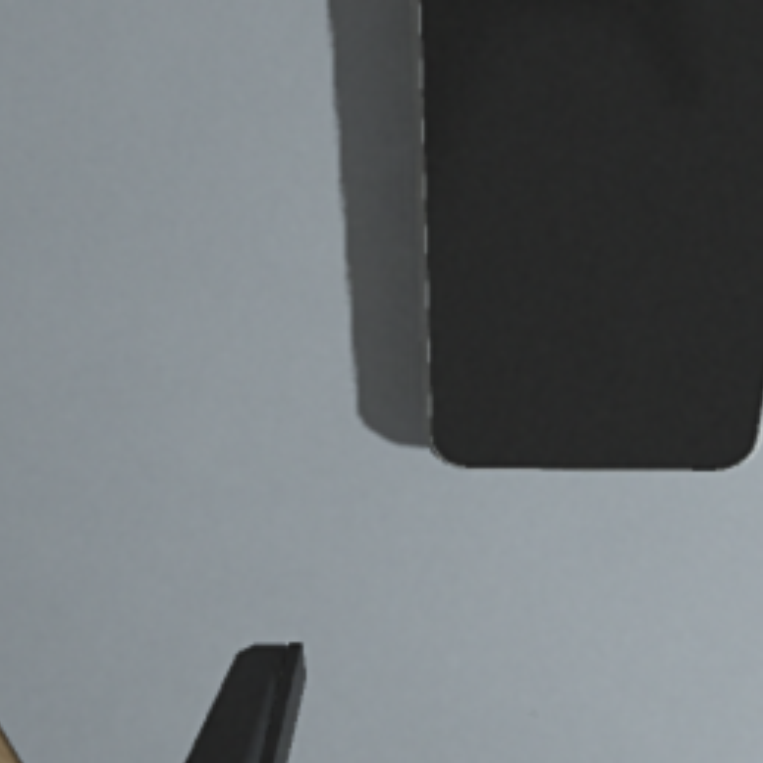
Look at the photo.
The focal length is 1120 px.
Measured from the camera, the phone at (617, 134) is twenty-one centimetres away.
